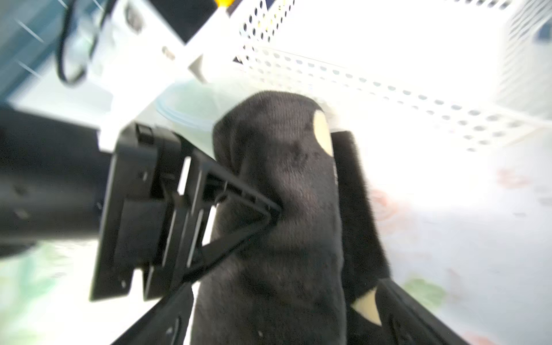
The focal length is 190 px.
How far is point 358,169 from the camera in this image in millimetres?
241

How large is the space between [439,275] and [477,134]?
13.6 centimetres

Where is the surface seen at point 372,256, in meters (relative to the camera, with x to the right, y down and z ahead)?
(0.098, 0.077, 0.198)

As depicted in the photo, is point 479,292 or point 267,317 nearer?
point 267,317

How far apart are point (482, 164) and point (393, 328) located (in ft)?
0.858

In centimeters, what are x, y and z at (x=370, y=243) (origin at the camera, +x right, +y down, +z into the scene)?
(9.8, 6.6, 20.4)

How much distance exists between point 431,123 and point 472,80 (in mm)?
132

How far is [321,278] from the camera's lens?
129 millimetres

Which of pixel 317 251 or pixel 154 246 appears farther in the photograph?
pixel 317 251

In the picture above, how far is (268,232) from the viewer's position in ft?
0.447

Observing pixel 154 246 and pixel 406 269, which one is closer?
pixel 154 246

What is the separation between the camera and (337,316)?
0.126 metres

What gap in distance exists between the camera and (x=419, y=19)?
30.8cm

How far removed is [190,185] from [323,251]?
0.098 metres

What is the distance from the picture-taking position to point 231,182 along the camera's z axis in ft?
0.329

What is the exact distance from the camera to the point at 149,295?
3.33 inches

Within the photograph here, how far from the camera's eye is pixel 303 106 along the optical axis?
0.176m

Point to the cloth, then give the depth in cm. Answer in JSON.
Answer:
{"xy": [284, 185], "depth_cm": 14.8}
